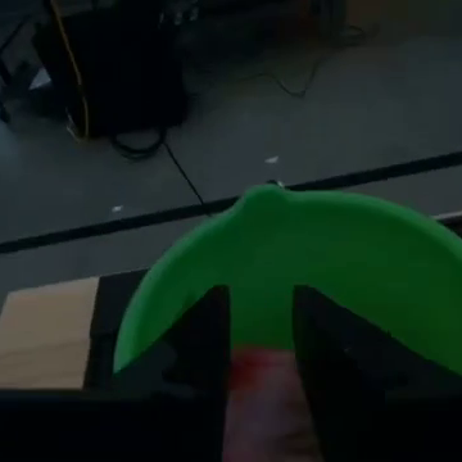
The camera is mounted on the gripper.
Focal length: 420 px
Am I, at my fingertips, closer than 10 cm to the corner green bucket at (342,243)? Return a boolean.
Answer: False
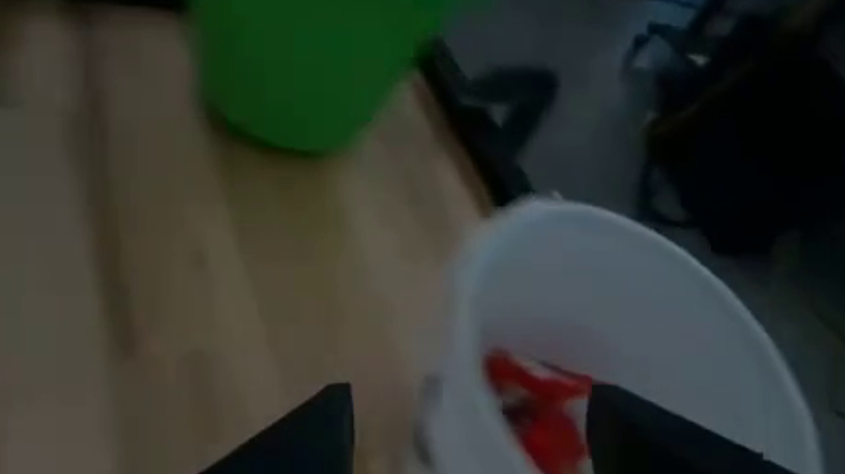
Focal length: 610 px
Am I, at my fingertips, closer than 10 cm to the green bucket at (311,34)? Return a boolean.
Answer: False
